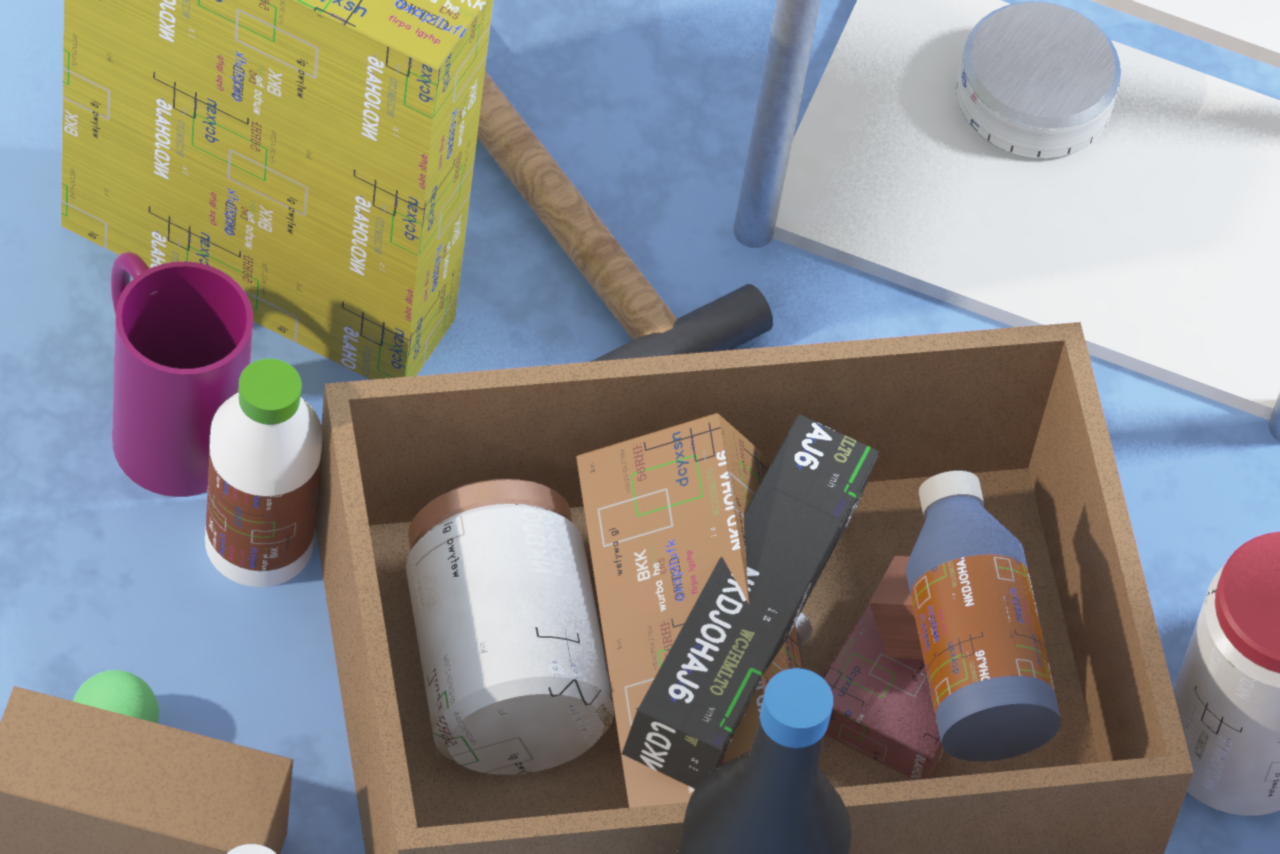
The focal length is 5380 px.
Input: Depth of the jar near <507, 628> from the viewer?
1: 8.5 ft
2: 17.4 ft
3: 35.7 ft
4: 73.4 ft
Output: 1: 8.5 ft
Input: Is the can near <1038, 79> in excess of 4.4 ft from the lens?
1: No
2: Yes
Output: 2: Yes
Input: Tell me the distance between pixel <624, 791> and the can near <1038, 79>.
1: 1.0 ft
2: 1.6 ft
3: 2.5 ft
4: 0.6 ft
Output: 2: 1.6 ft
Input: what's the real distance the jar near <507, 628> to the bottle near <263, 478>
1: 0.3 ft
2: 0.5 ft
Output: 2: 0.5 ft
